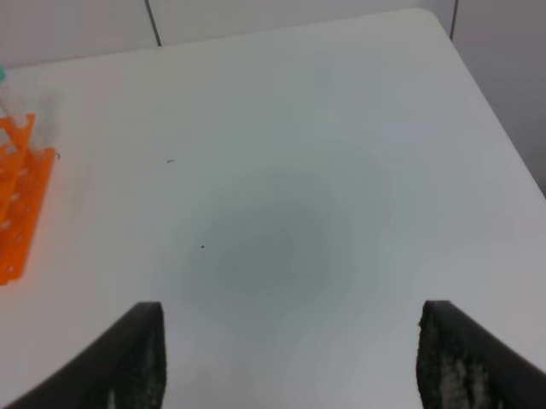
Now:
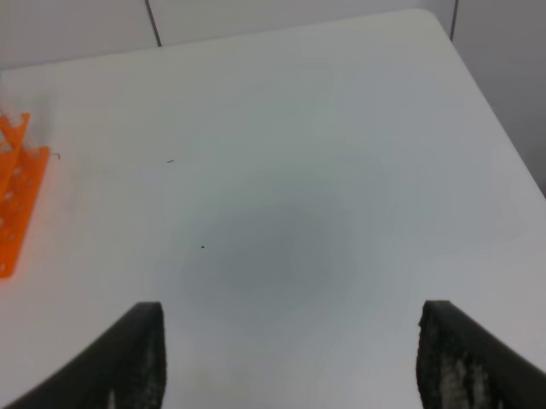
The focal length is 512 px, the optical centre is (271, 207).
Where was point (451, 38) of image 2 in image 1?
[451, 38]
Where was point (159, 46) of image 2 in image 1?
[159, 46]
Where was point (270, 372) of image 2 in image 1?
[273, 371]
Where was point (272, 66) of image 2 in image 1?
[274, 66]
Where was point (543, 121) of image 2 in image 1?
[543, 119]
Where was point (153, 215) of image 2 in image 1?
[157, 215]
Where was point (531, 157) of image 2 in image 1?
[532, 154]
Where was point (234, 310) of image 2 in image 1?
[237, 310]
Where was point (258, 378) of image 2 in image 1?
[262, 377]
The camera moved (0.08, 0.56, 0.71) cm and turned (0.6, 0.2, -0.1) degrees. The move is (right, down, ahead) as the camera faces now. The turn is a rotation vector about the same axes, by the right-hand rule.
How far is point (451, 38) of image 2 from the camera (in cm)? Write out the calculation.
Same point in image 1: (451, 38)
Lens distortion: small
Corrected for the turn = (451, 38) rotated by (-0.6, -0.2, 0.1) degrees = (449, 44)
Disparity in y = 44 − 38 = 6 px, too small to triangulate
Depth by eye ≈ 66.7 cm
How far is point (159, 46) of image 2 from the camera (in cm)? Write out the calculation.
Same point in image 1: (159, 46)
Lens distortion: small
Corrected for the turn = (159, 46) rotated by (-0.6, -0.2, 0.1) degrees = (158, 52)
Disparity in y = 52 − 46 = 6 px, too small to triangulate
Depth by eye ≈ 67.0 cm
